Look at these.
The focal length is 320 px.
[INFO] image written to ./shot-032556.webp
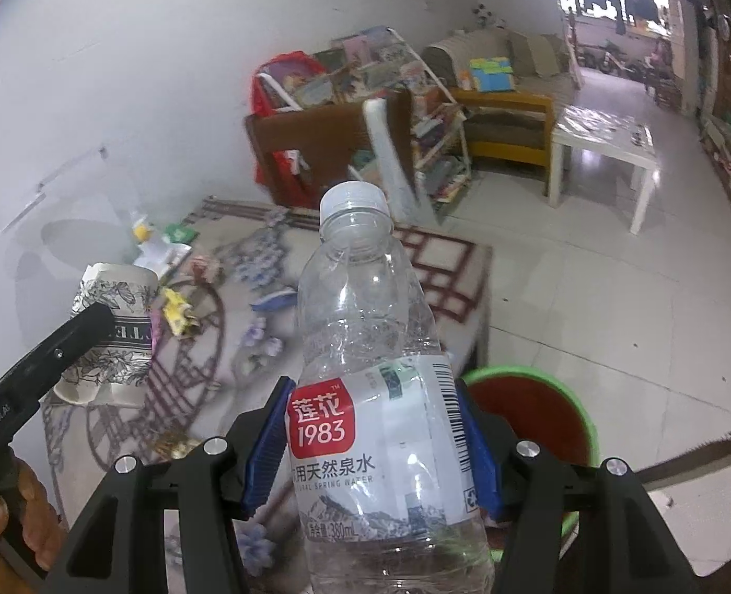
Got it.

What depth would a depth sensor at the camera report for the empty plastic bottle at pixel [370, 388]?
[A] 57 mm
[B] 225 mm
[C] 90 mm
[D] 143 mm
C
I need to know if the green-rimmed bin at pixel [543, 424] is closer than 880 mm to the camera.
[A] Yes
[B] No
A
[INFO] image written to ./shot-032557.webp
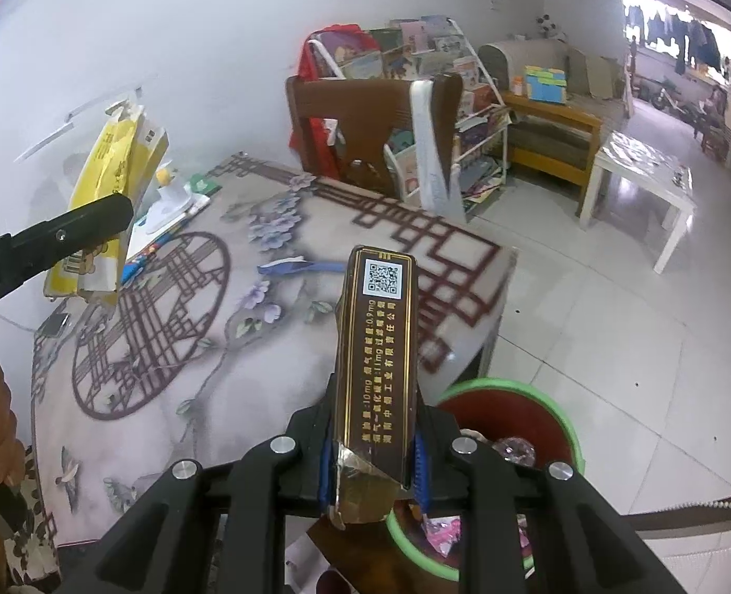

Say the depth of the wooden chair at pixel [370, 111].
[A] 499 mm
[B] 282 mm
A
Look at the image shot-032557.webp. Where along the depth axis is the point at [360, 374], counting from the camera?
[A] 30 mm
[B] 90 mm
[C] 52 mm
B
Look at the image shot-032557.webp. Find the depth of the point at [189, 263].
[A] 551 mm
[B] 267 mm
A
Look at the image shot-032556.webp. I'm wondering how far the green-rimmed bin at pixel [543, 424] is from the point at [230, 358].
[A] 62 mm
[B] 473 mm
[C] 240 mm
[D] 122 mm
B
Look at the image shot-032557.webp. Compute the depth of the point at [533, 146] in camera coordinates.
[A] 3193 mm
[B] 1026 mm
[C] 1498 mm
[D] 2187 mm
C
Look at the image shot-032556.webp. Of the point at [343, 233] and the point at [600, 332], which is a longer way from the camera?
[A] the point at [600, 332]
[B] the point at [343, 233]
A
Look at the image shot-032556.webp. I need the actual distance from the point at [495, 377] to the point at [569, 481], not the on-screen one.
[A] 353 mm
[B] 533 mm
A
